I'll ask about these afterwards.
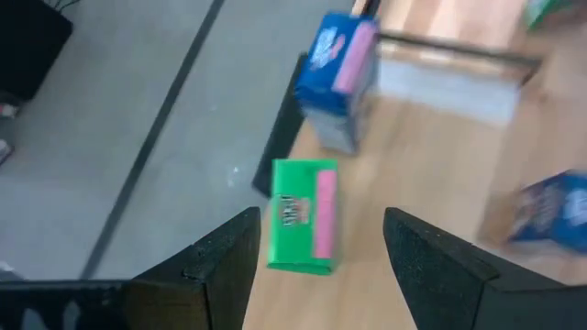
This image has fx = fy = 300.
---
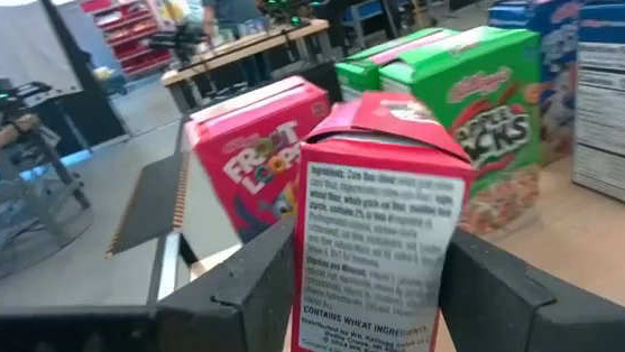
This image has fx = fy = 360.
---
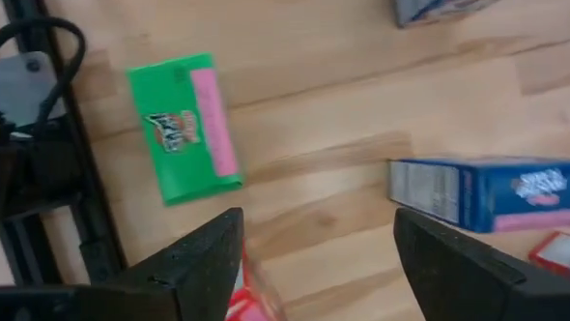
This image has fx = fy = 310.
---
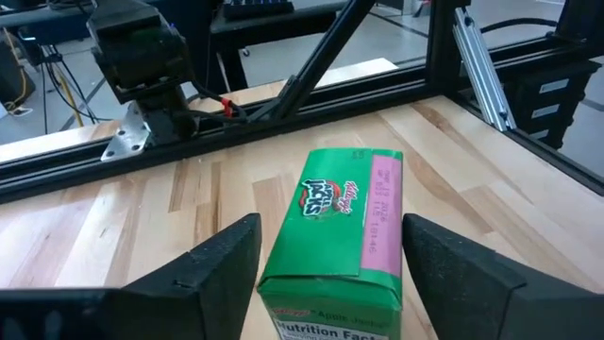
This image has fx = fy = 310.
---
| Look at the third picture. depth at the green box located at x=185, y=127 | 15.5 centimeters |
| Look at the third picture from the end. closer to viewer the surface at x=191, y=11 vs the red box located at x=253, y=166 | the red box located at x=253, y=166 |
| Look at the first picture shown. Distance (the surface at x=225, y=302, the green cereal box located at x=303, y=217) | 11.8 centimeters |
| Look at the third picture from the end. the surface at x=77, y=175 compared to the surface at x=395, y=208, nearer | the surface at x=395, y=208 |
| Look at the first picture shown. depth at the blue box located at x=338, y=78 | 20.2 centimeters |
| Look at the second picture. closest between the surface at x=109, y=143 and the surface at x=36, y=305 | the surface at x=36, y=305 |
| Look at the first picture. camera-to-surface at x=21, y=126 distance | 188.7 centimeters |
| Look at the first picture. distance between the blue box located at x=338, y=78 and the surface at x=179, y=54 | 178.9 centimeters |
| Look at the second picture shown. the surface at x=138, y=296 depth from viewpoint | 189.7 centimeters |
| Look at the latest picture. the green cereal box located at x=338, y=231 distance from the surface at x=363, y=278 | 1.7 centimeters |
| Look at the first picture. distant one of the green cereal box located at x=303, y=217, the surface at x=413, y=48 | the surface at x=413, y=48 |
